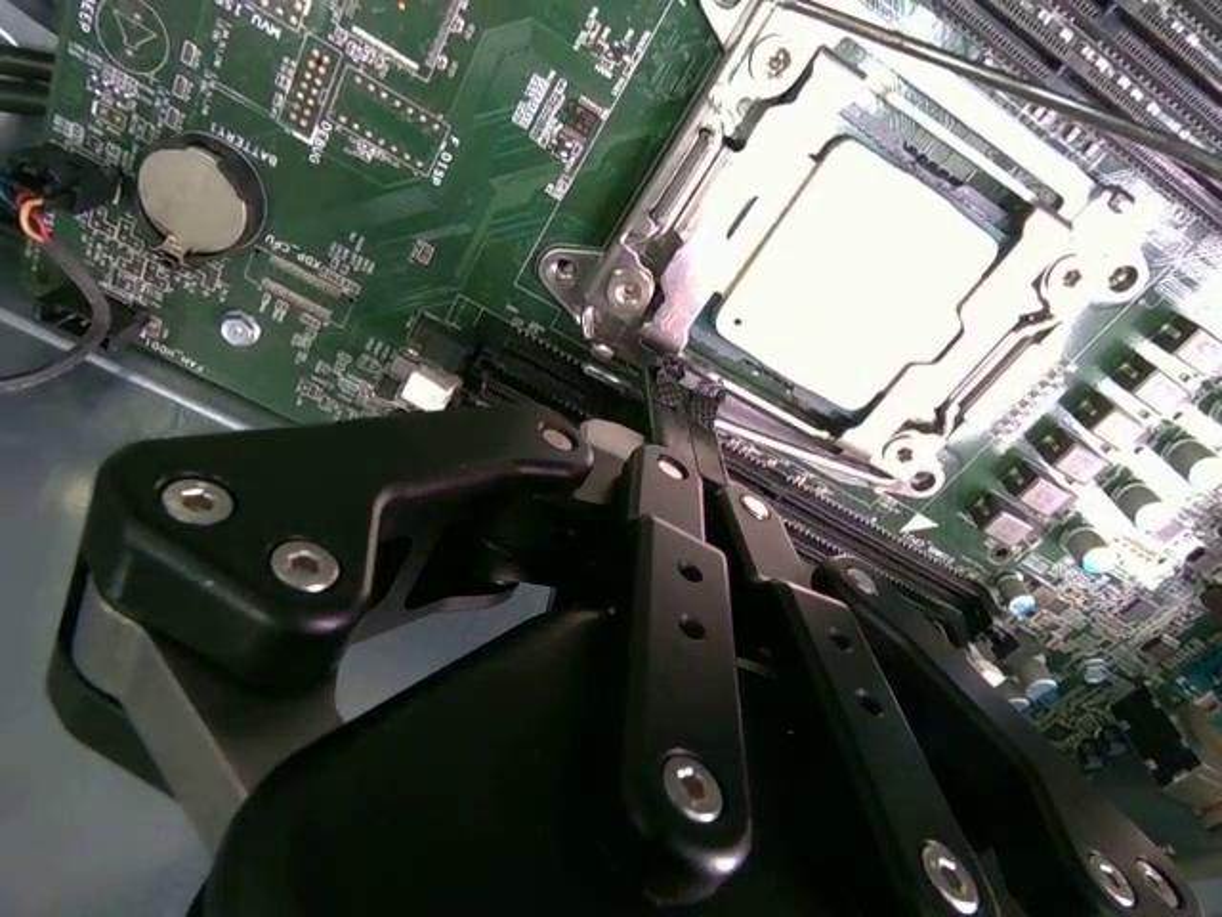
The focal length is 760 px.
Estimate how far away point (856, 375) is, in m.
0.152
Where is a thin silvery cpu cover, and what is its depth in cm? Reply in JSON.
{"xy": [957, 413], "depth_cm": 15.9}
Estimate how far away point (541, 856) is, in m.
0.063
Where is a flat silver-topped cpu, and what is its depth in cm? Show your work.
Pixel: (871, 268)
Endpoints: (796, 381), (926, 187)
Size in pixels = sqrt((926 - 796)^2 + (381 - 187)^2) = 234 px
Physical size: about 4.2 cm
Distance from the camera = focal length * physical size / size in pixels = 760 * 4.2 / 234 = 13.6 cm
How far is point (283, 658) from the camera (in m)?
0.069
